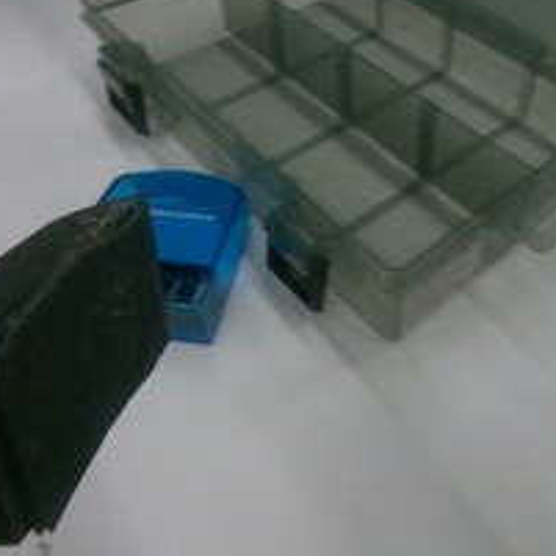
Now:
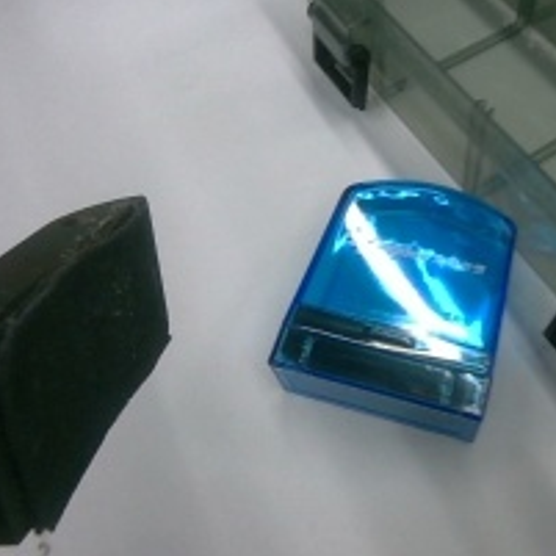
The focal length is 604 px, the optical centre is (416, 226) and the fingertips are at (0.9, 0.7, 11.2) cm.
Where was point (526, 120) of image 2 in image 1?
[276, 136]
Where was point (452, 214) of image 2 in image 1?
[194, 187]
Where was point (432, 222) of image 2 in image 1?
[179, 193]
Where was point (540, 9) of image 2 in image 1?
[293, 64]
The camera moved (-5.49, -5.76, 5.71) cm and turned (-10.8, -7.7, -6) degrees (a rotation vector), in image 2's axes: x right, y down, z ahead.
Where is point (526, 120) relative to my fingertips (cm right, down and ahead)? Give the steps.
Same point in image 1: (276, 136)
Lens distortion: small
With the camera's turn undone = (276, 136) rotated by (10.8, 7.7, 6) degrees = (371, 8)
Parallax in x = 371 - 526 = -155 px
Pixels from centre = 371 - 416 = -45 px
Depth = (focal length · move right - pixels from centre · move ahead) / parallax = (604 · (-5.49) - (-45) · 5.71) / (-155) = (-3315.96 - (-256.95)) / (-155) = -3059.01 / (-155) = 19.7 cm
Right of the camera = (x - centre x) · depth / focal length = (526 - 416) · 19.7 / 604 = 3.6 cm
Down from the camera = (y - centre y) · depth / focal length = (120 - 226) · 19.7 / 604 = -3.5 cm
From the fingertips = (right, down, depth) - fingertips = (3.6, -3.5, 19.7) - (0.9, 0.7, 11.2) = (2.7, -4.2, 8.5) cm
Would closing now pinch that exact spot? no
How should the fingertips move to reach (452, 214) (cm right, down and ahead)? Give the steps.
Same point in image 1: (194, 187)
Lens distortion: small
With the camera's turn undone = (194, 187) rotated by (10.8, 7.7, 6) degrees = (288, 55)
Parallax in x = 288 - 452 = -164 px
Pixels from centre = 288 - 416 = -128 px
Depth = (focal length · move right - pixels from centre · move ahead) / parallax = (604 · (-5.49) - (-128) · 5.71) / (-164) = (-3315.96 - (-730.88)) / (-164) = -2585.08 / (-164) = 15.8 cm
Right of the camera = (x - centre x) · depth / focal length = (452 - 416) · 15.8 / 604 = 0.9 cm
Down from the camera = (y - centre y) · depth / focal length = (214 - 226) · 15.8 / 604 = -0.3 cm
From the fingertips = (right, down, depth) - fingertips = (0.9, -0.3, 15.8) - (0.9, 0.7, 11.2) = (0.0, -1.0, 4.6) cm
Would closing now pinch that exact spot? no
